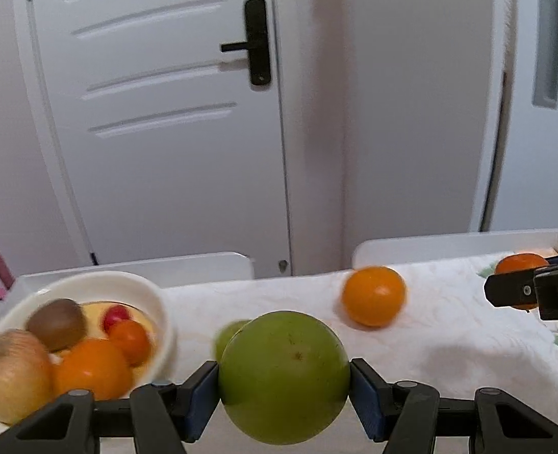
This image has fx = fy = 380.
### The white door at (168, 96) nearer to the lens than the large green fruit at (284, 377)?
No.

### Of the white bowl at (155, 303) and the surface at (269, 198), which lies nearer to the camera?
Comparing the white bowl at (155, 303) and the surface at (269, 198), the smaller distance from the camera belongs to the white bowl at (155, 303).

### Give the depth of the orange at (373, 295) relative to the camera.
From the viewpoint of this photo, the orange at (373, 295) is 12.0 in away.

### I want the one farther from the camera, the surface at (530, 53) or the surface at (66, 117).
Given the surface at (530, 53) and the surface at (66, 117), the farther one from the lens is the surface at (66, 117).

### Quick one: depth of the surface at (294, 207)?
The surface at (294, 207) has a depth from the camera of 51.9 in.

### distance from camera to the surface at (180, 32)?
The depth of the surface at (180, 32) is 39.7 in.

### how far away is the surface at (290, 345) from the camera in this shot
Measured from the camera, the surface at (290, 345) is 4.8 in away.

